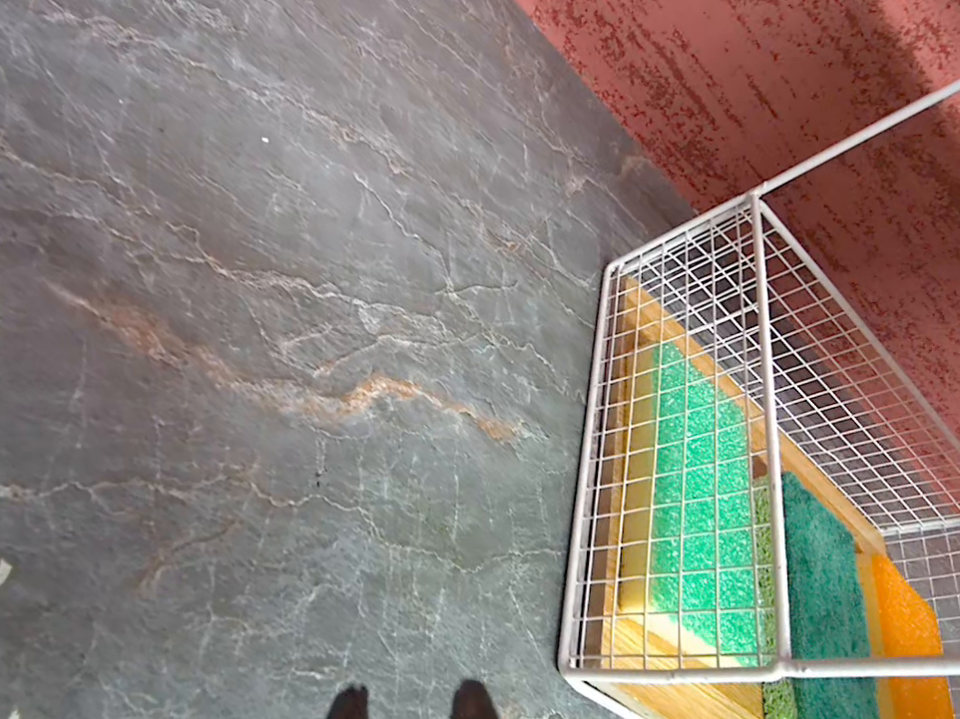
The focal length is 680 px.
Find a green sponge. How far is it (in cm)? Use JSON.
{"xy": [702, 572], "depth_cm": 25.8}
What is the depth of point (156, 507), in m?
0.17
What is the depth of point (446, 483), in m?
0.24
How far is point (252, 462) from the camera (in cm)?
19.6
